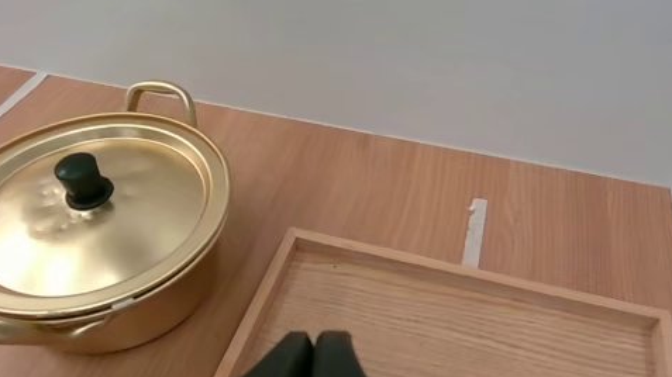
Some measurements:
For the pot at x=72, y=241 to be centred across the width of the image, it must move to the right.
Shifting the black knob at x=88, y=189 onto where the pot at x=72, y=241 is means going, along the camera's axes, 0 cm to the left, 3 cm down and 1 cm back.
